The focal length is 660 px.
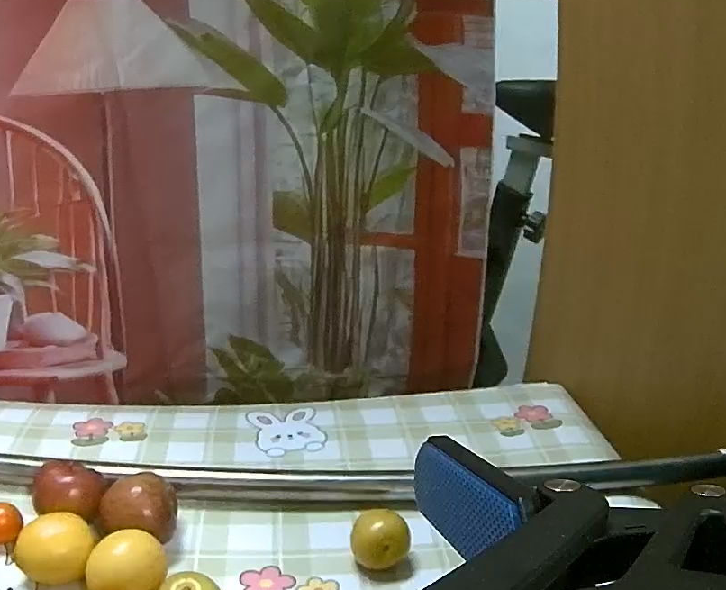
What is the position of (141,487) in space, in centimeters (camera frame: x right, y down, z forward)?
(-16.3, 14.8, 47.9)

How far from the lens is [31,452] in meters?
0.590

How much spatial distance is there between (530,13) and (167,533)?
1.184 meters

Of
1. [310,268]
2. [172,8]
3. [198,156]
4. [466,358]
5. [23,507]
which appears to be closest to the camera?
[23,507]

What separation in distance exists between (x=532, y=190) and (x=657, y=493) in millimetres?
656

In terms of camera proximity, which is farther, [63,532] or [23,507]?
[23,507]

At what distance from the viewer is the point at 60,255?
2.628 feet

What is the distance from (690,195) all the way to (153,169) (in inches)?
24.29

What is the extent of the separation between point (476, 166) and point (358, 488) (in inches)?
19.14

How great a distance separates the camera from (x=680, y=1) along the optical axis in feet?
1.860

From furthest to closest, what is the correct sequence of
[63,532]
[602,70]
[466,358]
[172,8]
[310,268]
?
[466,358]
[310,268]
[172,8]
[602,70]
[63,532]

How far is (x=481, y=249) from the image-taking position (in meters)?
0.921

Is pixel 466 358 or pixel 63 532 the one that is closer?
pixel 63 532

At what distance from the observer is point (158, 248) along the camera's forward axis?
828mm

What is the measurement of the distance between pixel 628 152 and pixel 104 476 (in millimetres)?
590

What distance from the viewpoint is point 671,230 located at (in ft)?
2.103

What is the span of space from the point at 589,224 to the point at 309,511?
421 mm

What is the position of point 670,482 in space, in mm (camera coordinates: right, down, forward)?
(306, 175, 588)

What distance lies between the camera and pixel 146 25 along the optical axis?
723 mm

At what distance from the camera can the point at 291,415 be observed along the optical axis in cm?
70.7

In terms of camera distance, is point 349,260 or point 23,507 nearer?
point 23,507

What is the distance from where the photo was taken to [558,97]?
0.705 m

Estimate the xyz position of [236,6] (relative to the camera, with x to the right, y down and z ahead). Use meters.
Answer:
(-0.138, -0.343, 0.741)
